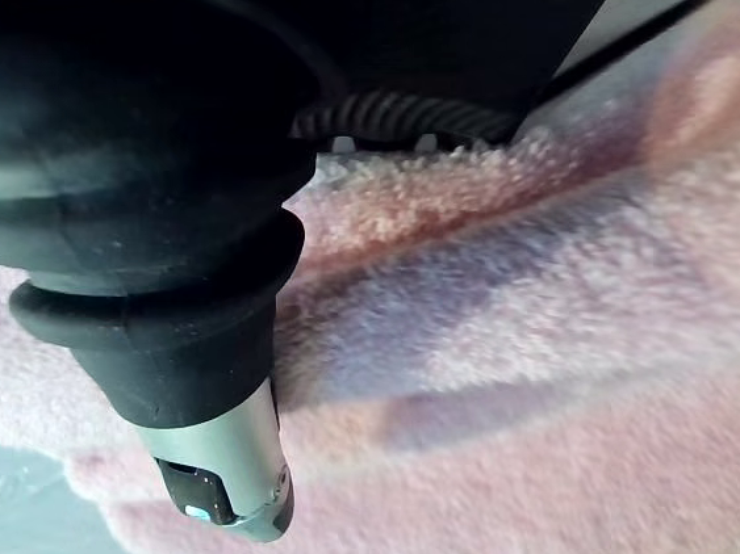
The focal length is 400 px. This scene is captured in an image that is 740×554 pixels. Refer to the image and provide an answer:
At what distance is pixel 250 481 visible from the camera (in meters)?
0.084

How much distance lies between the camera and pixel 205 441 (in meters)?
0.072

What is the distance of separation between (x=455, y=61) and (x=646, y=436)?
0.402ft

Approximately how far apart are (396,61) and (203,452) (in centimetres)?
7.8

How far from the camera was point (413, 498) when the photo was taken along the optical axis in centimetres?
13.1

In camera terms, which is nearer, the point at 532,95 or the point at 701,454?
the point at 532,95

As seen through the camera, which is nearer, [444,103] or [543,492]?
[444,103]

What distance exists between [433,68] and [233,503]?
3.77 inches

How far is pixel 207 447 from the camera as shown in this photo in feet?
0.240

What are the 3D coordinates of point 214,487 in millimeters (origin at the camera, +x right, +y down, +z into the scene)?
(-33, 44, 80)

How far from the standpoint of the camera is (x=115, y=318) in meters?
0.055

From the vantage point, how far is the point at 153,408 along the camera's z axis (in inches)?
2.57

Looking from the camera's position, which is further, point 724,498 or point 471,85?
point 724,498

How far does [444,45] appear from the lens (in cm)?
6.5

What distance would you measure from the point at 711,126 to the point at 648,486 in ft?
0.348

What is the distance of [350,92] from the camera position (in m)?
0.069

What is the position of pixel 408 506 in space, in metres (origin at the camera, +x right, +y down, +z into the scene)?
(0.013, 0.077, 0.132)

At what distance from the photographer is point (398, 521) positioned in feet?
0.438

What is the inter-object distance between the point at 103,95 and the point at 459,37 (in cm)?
5.3

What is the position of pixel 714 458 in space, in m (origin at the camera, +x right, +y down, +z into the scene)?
(0.106, 0.056, 0.124)

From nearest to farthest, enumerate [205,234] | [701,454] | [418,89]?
[205,234] < [418,89] < [701,454]

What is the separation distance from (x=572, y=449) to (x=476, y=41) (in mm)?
119

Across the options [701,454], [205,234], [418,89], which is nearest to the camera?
[205,234]
